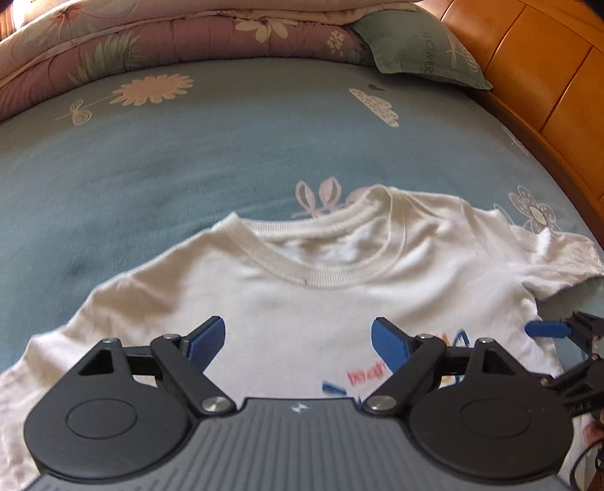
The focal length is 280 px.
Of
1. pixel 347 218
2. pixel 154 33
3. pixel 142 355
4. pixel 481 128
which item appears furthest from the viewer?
pixel 481 128

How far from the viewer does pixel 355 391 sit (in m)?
0.180

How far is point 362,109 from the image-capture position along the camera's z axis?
422mm

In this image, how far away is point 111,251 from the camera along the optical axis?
20.3cm

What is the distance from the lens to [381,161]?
33.8 cm

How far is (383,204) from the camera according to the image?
280 millimetres

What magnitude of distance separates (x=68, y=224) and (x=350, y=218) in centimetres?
28.2

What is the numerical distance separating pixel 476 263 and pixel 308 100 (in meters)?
0.346

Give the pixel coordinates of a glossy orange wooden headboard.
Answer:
(547, 76)

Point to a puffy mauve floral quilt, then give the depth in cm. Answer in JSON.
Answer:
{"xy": [159, 42], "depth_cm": 40.0}

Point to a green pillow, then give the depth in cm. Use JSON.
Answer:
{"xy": [419, 49], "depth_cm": 50.2}

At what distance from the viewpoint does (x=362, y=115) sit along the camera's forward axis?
0.408 m

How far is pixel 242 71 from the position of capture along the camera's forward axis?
456mm

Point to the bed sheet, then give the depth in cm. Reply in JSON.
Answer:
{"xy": [189, 159], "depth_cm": 28.4}

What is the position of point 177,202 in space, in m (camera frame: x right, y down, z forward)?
(-0.116, -0.050, 0.248)

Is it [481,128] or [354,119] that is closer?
[354,119]

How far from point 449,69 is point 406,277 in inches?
26.91

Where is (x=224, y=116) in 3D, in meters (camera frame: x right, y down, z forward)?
(-0.103, -0.190, 0.344)

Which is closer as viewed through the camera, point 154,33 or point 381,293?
point 381,293

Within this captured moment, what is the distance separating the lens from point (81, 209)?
0.717ft

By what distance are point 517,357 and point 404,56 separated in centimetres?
64.3
